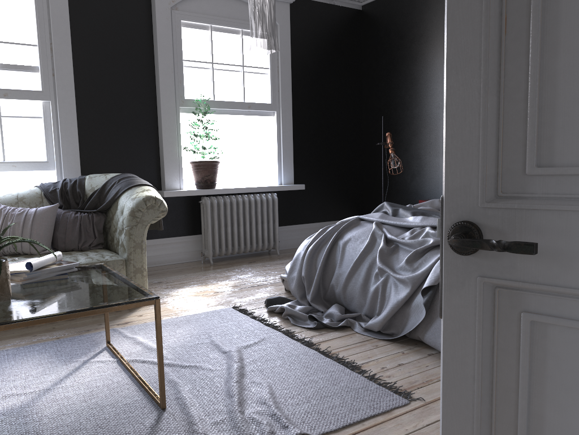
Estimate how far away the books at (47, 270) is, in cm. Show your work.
Edges: (10, 275), (79, 264)
Physical size ≈ 39.0 cm
Apparent size = sqrt((79 - 10)^2 + (275 - 264)^2) = 70 px
Focal length ≈ 500 px
Distance = focal length * physical size / apparent size = 500 * 39.0 / 70 = 278.6 cm
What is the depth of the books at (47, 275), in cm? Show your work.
Edges: (10, 277), (76, 270)
Physical size ≈ 37.5 cm
Apparent size = sqrt((76 - 10)^2 + (277 - 270)^2) = 66 px
Distance = focal length * physical size / apparent size = 500 * 37.5 / 66 = 284.1 cm
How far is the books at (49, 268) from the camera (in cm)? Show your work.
Edges: (12, 273), (79, 264)
Physical size ≈ 38.0 cm
Apparent size = sqrt((79 - 12)^2 + (273 - 264)^2) = 68 px
Distance = focal length * physical size / apparent size = 500 * 38.0 / 68 = 279.4 cm
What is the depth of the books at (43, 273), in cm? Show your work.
Edges: (10, 278), (76, 268)
Physical size ≈ 37.2 cm
Apparent size = sqrt((76 - 10)^2 + (278 - 268)^2) = 67 px
Distance = focal length * physical size / apparent size = 500 * 37.2 / 67 = 277.6 cm
